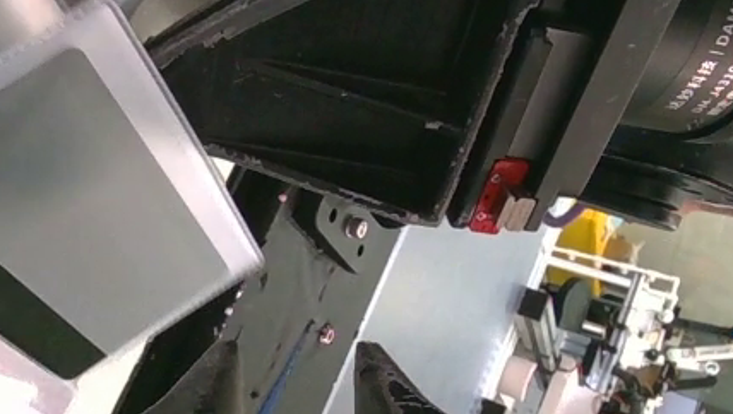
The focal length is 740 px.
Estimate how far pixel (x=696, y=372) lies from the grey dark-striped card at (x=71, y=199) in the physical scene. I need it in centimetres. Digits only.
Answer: 265.7
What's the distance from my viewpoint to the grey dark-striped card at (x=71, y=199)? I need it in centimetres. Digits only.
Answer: 16.2
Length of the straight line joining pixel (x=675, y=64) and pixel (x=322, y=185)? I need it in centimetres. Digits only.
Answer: 7.8
